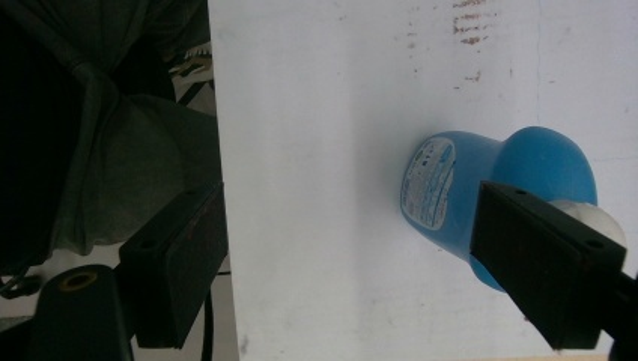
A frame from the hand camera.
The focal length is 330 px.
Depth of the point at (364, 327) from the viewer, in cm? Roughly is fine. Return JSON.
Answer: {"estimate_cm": 32}
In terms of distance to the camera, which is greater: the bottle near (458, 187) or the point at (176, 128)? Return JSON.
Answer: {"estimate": "point at (176, 128)"}
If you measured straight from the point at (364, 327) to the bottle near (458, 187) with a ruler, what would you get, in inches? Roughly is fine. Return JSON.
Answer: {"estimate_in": 8}
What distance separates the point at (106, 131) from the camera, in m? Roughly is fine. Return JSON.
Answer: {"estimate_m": 0.43}
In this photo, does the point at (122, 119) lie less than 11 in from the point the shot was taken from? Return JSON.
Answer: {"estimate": false}
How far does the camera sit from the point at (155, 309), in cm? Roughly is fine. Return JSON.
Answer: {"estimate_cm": 7}
